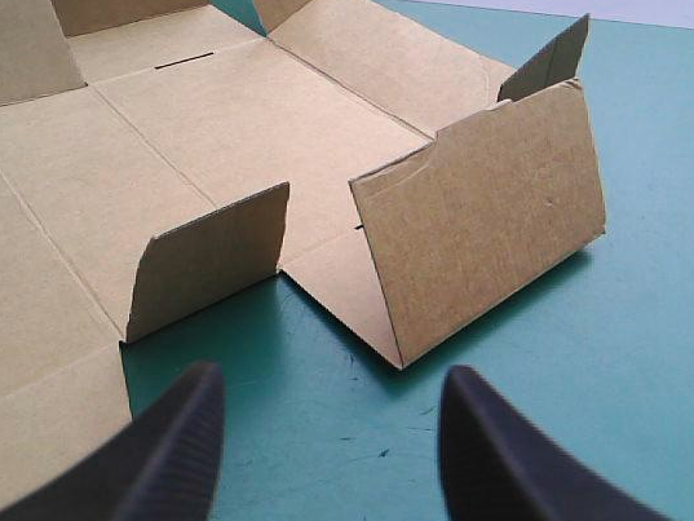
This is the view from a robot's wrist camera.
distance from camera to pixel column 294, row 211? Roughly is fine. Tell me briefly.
The camera sees pixel column 294, row 211 at a depth of 0.42 metres.
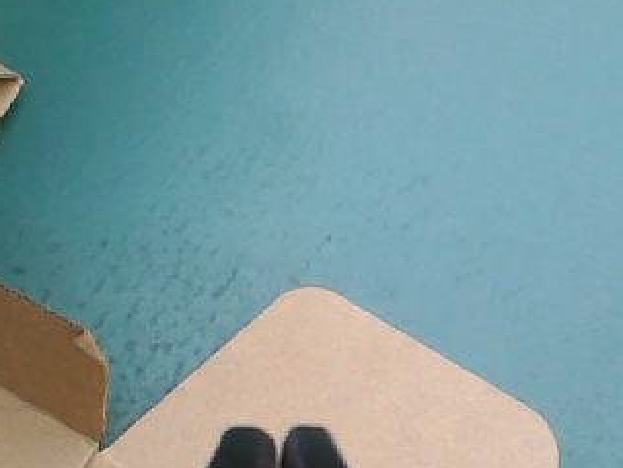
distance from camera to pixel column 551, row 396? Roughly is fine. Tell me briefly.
The camera sees pixel column 551, row 396 at a depth of 0.39 metres.
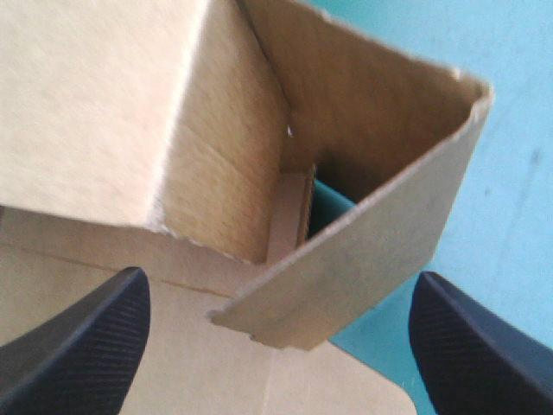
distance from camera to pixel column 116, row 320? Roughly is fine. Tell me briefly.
The camera sees pixel column 116, row 320 at a depth of 0.10 metres.
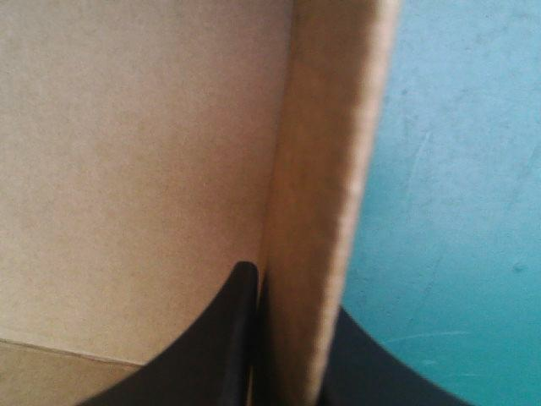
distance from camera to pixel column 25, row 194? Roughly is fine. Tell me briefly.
The camera sees pixel column 25, row 194 at a depth of 0.18 metres.
